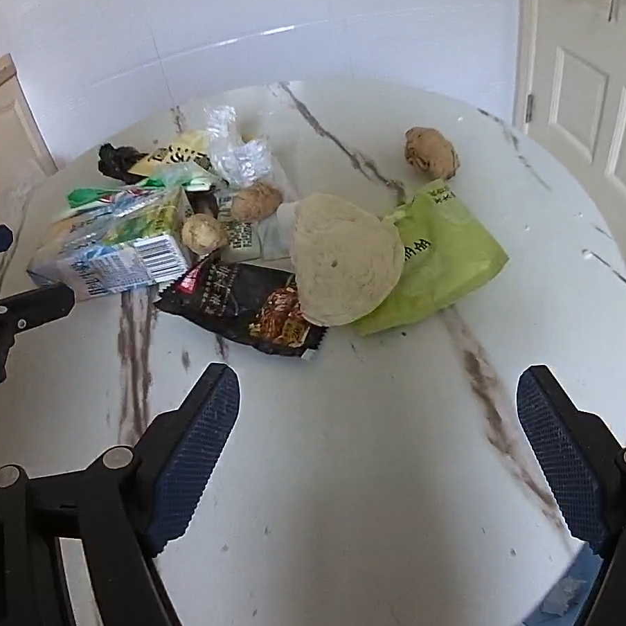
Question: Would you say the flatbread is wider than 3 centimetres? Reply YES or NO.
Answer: YES.

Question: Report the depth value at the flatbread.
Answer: 19 centimetres.

